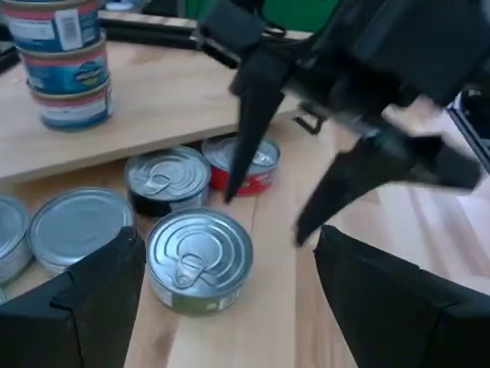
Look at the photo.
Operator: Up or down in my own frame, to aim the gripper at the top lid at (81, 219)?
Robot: down
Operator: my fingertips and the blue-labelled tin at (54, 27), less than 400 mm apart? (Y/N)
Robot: Y
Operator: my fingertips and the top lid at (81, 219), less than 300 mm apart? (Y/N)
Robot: Y
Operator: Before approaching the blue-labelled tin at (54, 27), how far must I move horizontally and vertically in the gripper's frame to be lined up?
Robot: 130 mm left / 87 mm up
